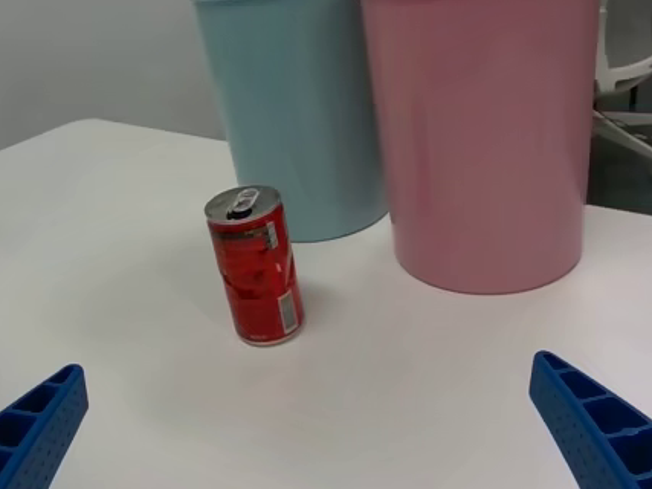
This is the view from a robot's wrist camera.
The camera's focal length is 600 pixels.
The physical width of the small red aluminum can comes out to 5.0cm.
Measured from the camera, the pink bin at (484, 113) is 37.1cm away.
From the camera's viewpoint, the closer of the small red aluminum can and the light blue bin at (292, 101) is the small red aluminum can.
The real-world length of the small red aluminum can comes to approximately 11.2cm.
